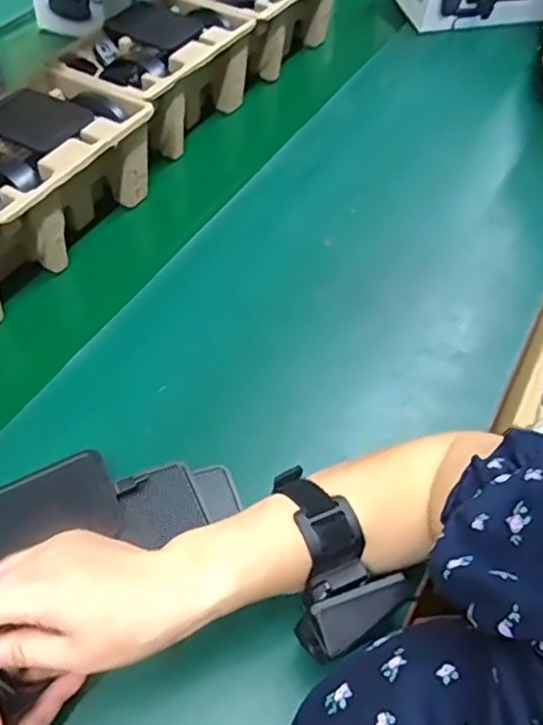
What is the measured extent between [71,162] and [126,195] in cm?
12.7

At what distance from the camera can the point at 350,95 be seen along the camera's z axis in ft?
2.704

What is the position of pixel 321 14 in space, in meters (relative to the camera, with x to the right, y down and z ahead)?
(0.073, -0.510, 0.947)

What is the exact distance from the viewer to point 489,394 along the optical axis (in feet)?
1.860

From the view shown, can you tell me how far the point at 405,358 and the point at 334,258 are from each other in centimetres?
14.2

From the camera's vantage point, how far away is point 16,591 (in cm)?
30.2

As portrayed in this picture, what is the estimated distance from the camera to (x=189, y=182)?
0.811m

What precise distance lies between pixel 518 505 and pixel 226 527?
0.532 feet

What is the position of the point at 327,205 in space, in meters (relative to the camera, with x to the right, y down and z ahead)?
(0.061, -0.173, 0.708)

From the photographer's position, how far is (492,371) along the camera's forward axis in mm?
583

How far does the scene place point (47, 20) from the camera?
956 mm

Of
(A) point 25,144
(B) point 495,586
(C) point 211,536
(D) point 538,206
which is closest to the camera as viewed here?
(B) point 495,586

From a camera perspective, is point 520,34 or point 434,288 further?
point 520,34

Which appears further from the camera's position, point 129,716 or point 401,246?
point 401,246

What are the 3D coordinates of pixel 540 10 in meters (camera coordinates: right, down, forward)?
(0.421, -0.550, 1.026)

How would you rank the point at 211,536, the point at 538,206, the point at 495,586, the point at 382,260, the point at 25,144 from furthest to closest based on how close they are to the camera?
the point at 538,206
the point at 382,260
the point at 25,144
the point at 211,536
the point at 495,586

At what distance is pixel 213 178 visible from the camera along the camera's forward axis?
86.0 cm

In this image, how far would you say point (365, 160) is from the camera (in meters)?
0.743

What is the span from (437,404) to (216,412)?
0.192 meters

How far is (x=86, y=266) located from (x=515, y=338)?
0.439 m

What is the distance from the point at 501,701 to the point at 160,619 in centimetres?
16.7

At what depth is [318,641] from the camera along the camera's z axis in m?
0.351
